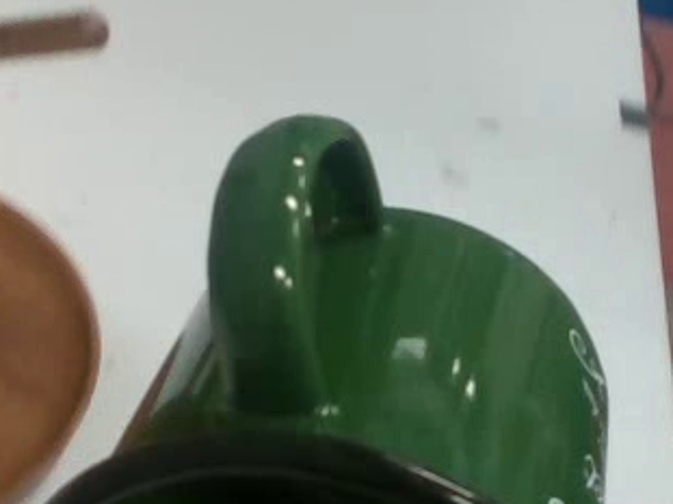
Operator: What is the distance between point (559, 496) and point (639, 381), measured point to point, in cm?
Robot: 35.3 cm
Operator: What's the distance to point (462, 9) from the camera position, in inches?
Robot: 24.5 in
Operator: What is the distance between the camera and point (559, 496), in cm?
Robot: 15.8 cm
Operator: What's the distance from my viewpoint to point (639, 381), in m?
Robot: 0.499 m
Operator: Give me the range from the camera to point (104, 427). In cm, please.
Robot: 43.3 cm
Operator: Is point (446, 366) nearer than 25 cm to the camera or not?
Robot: yes
